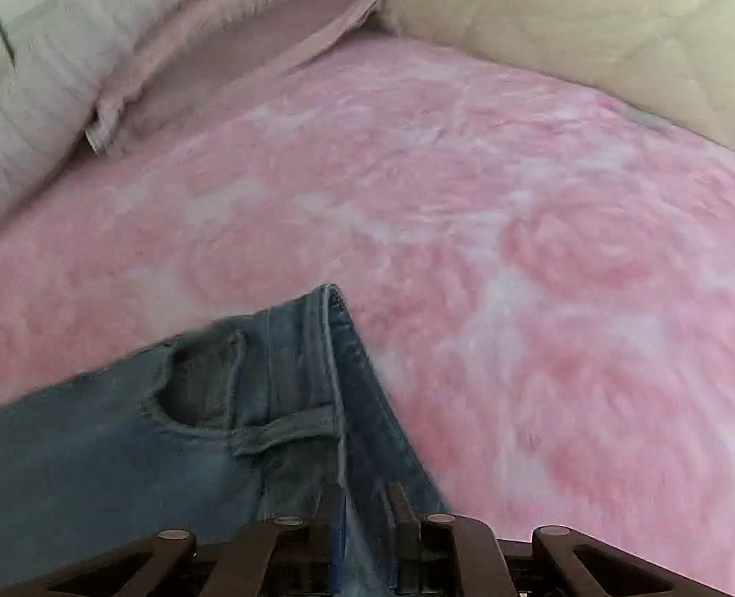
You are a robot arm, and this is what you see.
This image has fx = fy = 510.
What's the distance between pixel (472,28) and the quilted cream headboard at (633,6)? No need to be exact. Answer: 23 cm
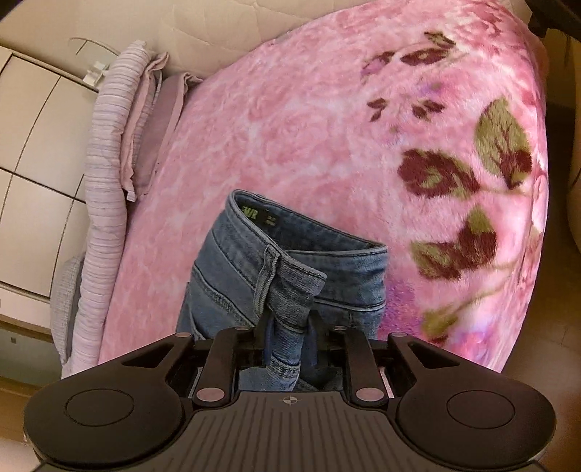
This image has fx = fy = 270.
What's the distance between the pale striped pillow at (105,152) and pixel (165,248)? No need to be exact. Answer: 38 cm
